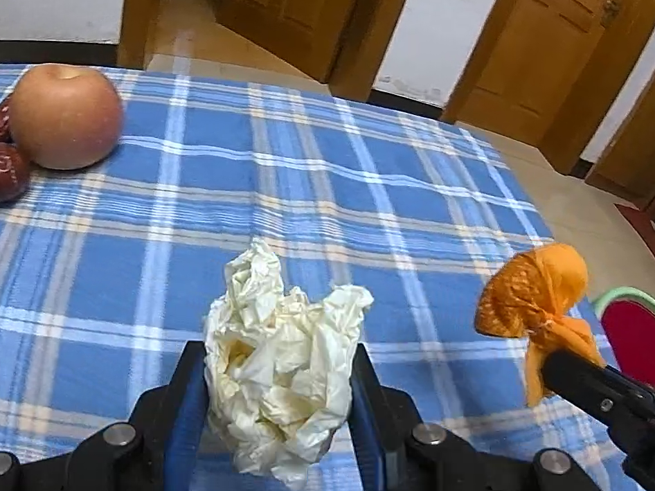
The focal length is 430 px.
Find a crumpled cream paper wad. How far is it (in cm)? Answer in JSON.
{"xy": [280, 369], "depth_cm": 9.7}
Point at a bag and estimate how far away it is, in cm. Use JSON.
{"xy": [539, 289], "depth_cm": 15.2}
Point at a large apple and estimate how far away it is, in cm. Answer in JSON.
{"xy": [66, 116], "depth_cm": 21.3}
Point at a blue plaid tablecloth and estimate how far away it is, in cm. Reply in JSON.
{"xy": [148, 230], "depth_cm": 23.1}
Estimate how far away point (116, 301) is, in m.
0.20
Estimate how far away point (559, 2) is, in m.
1.46
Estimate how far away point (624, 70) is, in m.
1.50
